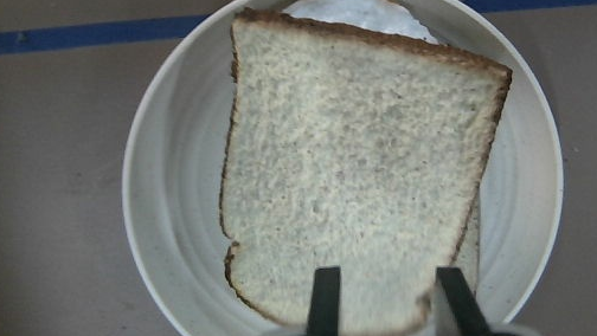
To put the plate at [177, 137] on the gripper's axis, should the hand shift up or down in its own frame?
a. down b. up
b.
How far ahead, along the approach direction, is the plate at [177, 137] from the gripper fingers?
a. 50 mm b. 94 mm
b.
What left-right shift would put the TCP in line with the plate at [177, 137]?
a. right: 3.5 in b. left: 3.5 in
b.
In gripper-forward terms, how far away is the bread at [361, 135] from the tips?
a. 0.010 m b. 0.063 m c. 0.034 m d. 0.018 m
b.
